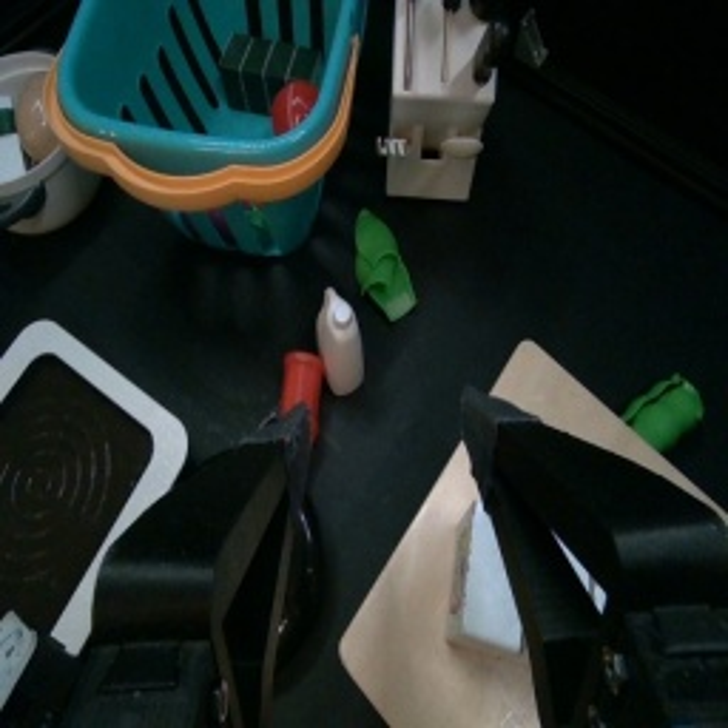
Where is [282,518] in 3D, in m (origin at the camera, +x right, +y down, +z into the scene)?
(-0.022, 0.031, 0.118)

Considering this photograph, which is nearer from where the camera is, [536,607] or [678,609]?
[678,609]

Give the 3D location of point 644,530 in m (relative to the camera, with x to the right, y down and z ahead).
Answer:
(0.046, 0.021, 0.073)

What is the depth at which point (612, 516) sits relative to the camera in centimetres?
7.6

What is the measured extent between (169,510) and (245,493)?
0.014m

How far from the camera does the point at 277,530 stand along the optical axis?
0.117 m

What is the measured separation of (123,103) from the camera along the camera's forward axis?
0.324 meters

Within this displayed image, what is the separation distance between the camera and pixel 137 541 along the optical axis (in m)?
0.076

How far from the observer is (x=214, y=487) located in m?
0.092

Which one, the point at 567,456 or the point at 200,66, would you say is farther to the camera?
the point at 200,66

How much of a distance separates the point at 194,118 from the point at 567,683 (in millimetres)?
428

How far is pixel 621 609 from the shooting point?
7.2cm

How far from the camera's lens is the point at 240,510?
8.4cm

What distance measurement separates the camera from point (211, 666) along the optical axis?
0.227ft

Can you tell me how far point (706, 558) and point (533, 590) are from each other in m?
0.042

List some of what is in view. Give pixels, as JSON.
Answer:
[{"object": "basket", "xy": [177, 166]}, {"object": "carrot", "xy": [300, 385]}, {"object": "small whitish cone", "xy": [339, 342]}]

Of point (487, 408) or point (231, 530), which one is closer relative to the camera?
point (231, 530)
